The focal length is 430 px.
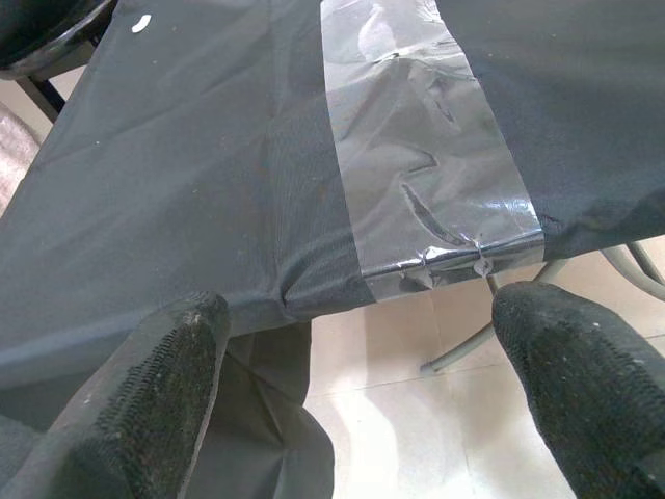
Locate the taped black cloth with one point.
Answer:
(207,156)

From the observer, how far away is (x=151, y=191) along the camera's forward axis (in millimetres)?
266

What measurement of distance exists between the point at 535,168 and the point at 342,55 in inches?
5.97

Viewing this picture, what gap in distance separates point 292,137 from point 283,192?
41 millimetres

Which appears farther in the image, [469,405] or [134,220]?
[469,405]

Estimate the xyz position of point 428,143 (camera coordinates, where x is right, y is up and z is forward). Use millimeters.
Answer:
(45, 50, 197)

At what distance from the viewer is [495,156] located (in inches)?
7.06

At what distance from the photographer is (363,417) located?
78.4 cm

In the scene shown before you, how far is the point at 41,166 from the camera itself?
1.142 feet

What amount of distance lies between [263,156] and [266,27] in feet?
0.495

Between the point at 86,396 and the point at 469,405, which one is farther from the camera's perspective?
the point at 469,405

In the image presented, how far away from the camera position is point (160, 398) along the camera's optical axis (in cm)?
6.7

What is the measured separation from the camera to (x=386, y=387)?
799 mm

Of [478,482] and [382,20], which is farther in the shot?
[478,482]

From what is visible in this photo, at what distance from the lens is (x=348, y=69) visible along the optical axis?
0.826 feet

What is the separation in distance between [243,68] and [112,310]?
19.6 cm

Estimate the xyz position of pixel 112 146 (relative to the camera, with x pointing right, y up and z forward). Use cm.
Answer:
(-16.9, 7.9, 32.0)

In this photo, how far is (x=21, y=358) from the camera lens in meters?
0.229
